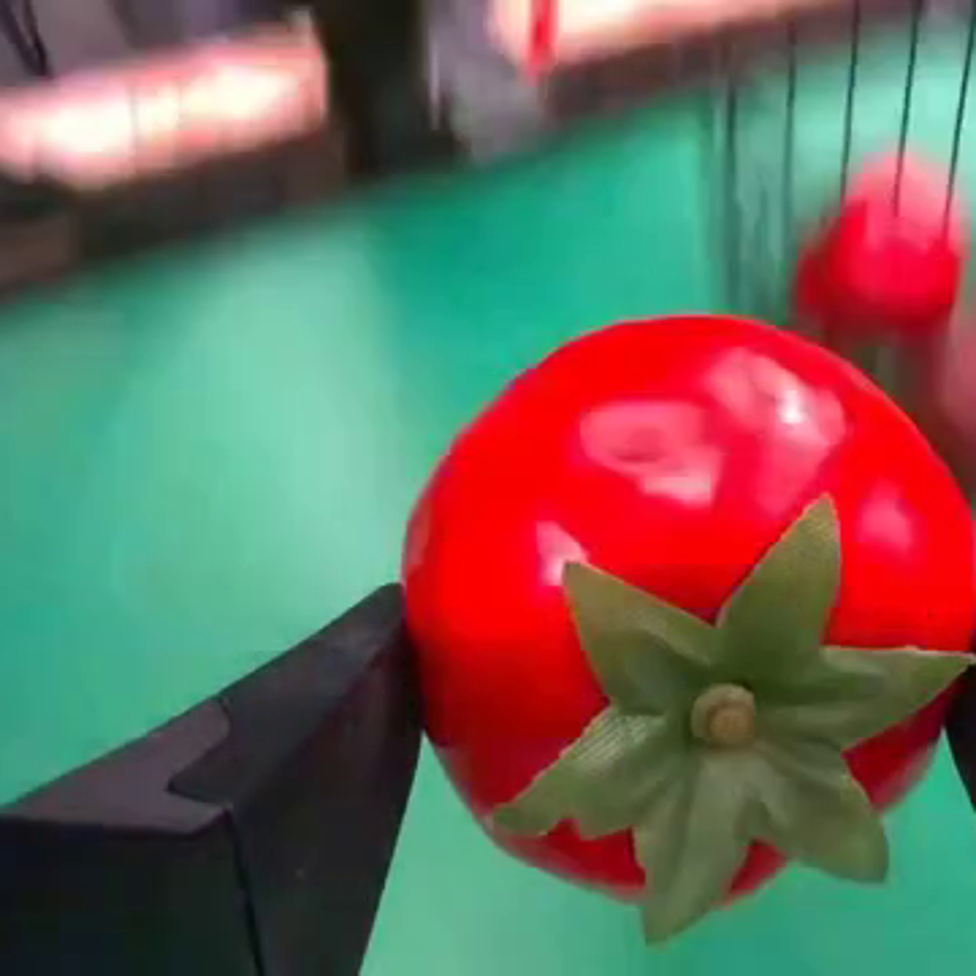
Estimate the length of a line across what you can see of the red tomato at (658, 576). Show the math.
Actual span ≈ 6.0 cm
Edge pixels: (433, 742), (892, 406)
Span in pixels = √((892 - 433)² + (742 - 406)²) = 569 px
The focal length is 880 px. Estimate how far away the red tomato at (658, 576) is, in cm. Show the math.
Distance = focal length · actual span / span in pixels = 880 · 6.0 / 569 = 9.3 cm
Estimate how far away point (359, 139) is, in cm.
44.5
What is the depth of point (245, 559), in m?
0.33
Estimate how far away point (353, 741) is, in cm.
7.9
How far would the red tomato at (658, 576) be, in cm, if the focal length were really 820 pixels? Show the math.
Distance = focal length · actual span / span in pixels = 820 · 6.0 / 569 = 8.6 cm
